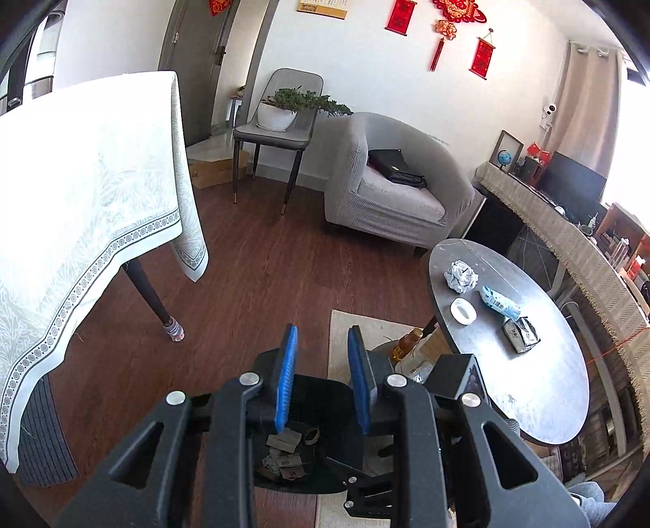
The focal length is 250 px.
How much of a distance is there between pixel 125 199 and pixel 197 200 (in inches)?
45.96

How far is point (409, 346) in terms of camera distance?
63.5 centimetres

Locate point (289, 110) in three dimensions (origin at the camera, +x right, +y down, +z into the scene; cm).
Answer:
(-17.8, -83.5, 111.7)

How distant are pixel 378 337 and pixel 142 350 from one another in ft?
2.722

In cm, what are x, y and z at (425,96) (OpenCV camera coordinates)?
(68.3, -114.4, 125.8)

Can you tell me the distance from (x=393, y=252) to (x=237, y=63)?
251.1 centimetres

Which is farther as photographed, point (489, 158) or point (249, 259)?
point (489, 158)

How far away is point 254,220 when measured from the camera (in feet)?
4.182

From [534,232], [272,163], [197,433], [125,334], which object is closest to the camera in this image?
[197,433]

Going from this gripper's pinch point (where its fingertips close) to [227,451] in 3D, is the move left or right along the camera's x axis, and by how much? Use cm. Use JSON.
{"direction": "left", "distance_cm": 2.5}

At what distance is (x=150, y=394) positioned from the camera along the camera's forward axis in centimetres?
51.4

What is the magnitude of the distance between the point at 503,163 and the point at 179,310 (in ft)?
6.993

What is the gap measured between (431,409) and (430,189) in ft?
4.796

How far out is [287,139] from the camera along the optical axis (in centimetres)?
112.4

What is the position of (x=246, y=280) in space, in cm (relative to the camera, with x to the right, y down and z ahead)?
(-29.9, 4.6, 95.0)

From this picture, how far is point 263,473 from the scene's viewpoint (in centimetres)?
43.8

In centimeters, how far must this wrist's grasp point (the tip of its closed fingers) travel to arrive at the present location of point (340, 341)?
75.6

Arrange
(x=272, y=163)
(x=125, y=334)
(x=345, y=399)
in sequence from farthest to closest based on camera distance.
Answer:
(x=272, y=163)
(x=125, y=334)
(x=345, y=399)

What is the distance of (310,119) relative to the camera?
1.322m

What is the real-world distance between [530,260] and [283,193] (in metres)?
1.852

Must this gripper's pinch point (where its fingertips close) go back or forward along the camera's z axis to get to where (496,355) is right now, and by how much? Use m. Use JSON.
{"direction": "forward", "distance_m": 0.129}

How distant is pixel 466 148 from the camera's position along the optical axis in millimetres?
1438

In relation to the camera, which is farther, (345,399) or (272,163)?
(272,163)

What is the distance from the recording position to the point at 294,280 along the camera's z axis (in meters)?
1.023

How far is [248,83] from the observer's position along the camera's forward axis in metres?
1.283

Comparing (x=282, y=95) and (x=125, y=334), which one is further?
(x=282, y=95)

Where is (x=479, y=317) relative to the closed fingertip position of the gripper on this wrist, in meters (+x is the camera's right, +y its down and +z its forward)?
(0.232, 0.036, 0.181)
